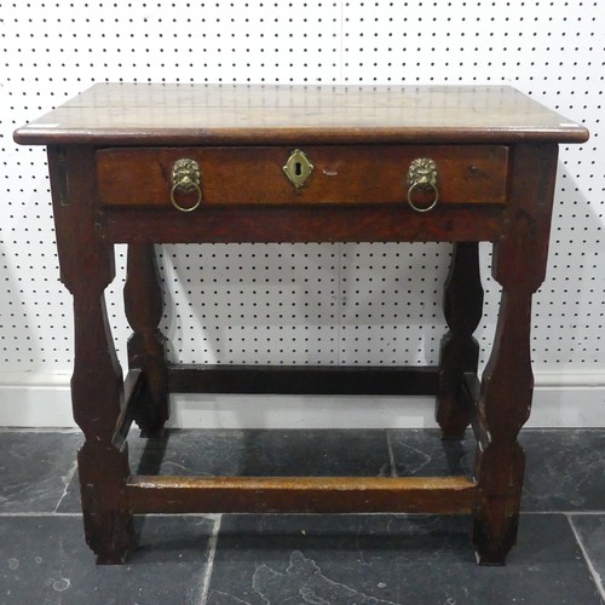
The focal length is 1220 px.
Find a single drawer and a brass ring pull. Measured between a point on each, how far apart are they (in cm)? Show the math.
Single drawer: at (322, 178), depth ≈ 168.5 cm
Brass ring pull: at (422, 182), depth ≈ 167.3 cm
Gap in the image plane ≈ 13.7 cm
Depth gap = 168.5 - 167.3 = 1.2 cm
Distance = √(gap in the image plane² + depth gap²) = √(13.7² + 1.2²) = 13.8 cm
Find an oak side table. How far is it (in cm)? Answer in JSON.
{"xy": [300, 200], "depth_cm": 169.4}
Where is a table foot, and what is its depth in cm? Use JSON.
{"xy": [105, 502], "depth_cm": 189.2}
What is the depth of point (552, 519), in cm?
203.6
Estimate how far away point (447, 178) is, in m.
1.686
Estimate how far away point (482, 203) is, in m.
1.709
